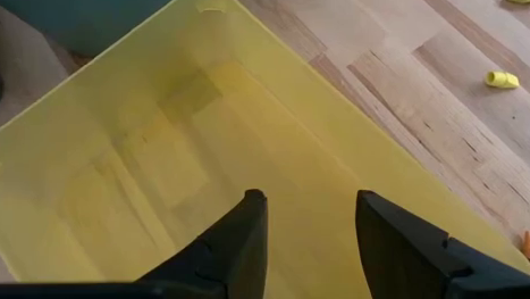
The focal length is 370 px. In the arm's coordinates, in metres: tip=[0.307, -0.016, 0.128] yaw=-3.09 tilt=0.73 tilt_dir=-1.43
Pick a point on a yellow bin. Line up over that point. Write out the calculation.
Yellow bin: pixel (60, 182)
Where the gripper would land: (318, 247)
Error right in the image ≈ -0.181 m
Error up in the image ≈ 0.044 m
Image right, in the arm's axes = (cos(yaw), sin(yaw)) = (cos(-3.09), sin(-3.09)) = (-0.999, -0.052)
Image up, in the arm's axes = (-sin(yaw), cos(yaw)) = (0.052, -0.999)
Move = error right × image right + error up × image up = -0.181 × (-0.999, -0.052) + 0.044 × (0.052, -0.999) = (0.183, -0.035) m
Goal = tip + move = (0.307, -0.016) + (0.183, -0.035) = (0.490, -0.051) m
Distance to move = √(0.183² + (-0.035)²) = 0.186 m
Lined up before moving (within 0.02 m)? 0.186 ≥ 0.02, so no
